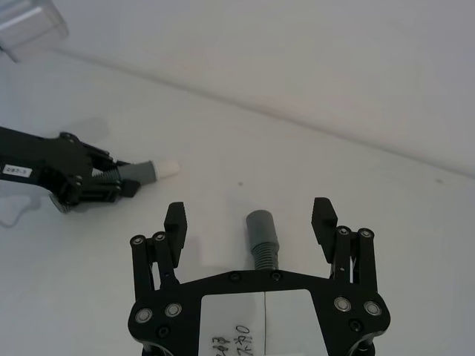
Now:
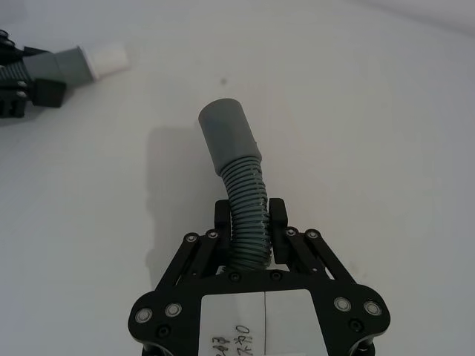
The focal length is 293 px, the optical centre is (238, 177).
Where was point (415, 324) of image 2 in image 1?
out of view
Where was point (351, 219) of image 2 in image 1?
hidden
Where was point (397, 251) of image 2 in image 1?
hidden
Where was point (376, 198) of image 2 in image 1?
hidden
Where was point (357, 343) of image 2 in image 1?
on the gripper
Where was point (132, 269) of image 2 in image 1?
hidden
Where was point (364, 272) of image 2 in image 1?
hidden
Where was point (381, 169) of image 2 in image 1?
hidden
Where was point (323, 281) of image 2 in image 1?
on the gripper
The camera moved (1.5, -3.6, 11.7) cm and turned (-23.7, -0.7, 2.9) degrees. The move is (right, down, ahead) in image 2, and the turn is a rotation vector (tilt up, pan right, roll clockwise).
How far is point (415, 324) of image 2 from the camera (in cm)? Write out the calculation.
Same point in image 1: out of view, so can't triangulate
Depth by eye ≈ 17.7 cm
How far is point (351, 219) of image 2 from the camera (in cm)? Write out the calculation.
Same point in image 1: hidden, so can't triangulate
Depth by eye ≈ 20.1 cm
